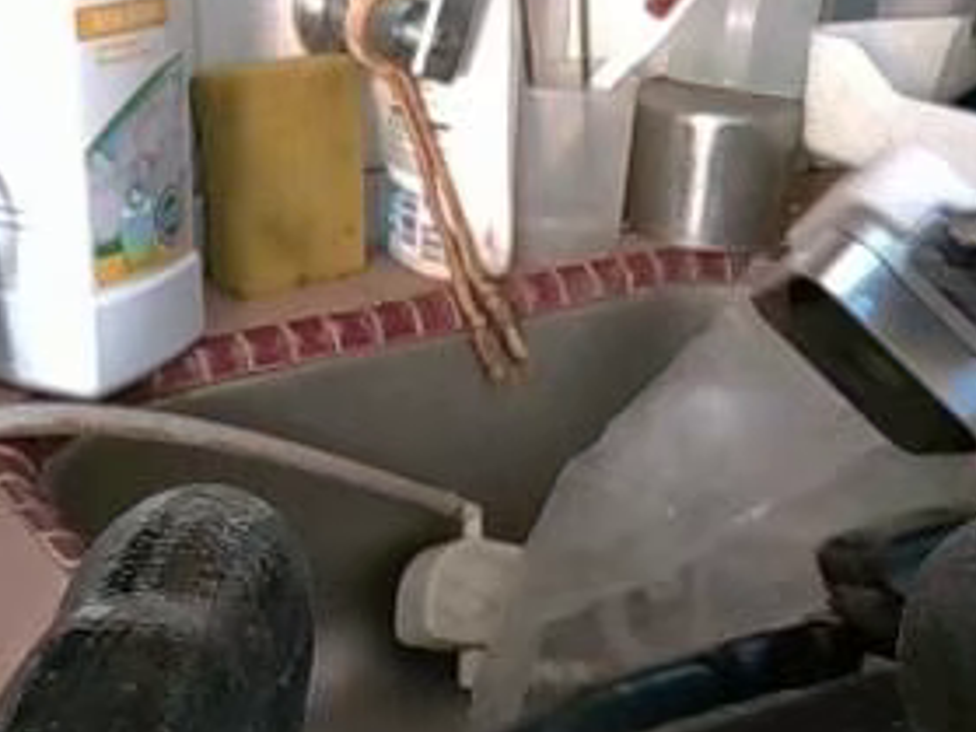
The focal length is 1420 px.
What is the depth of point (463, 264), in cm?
60.1
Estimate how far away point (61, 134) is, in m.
0.442
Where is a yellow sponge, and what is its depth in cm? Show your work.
Location: (278, 120)
Opposite edges: (274, 64), (294, 284)
Span in pixels = sqrt((294 - 274)^2 + (284 - 64)^2) = 221 px
Actual span ≈ 8.9 cm
Distance from the camera = focal length * actual span / span in pixels = 1420 * 8.9 / 221 = 57.2 cm
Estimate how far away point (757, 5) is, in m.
0.662
